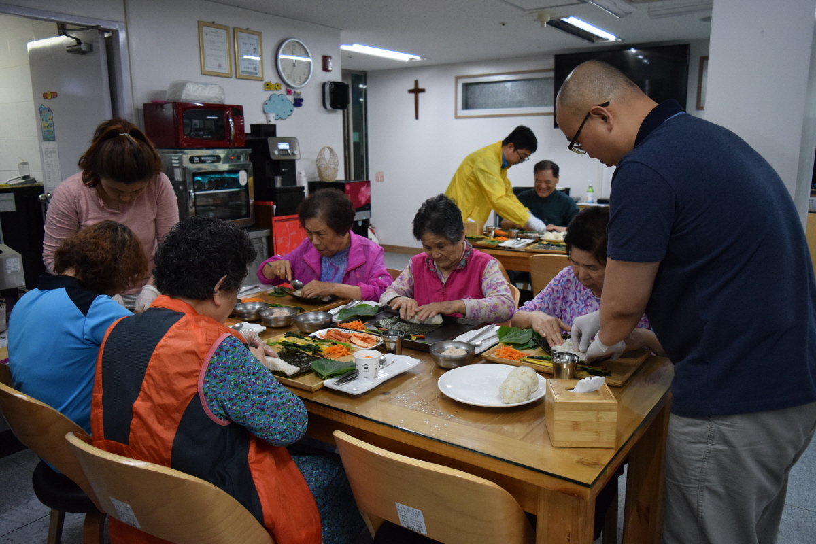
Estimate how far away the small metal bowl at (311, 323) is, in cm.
218.6
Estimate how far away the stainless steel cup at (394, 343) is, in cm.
189.0
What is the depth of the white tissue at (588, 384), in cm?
133.5
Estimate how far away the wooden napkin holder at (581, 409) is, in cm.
125.3
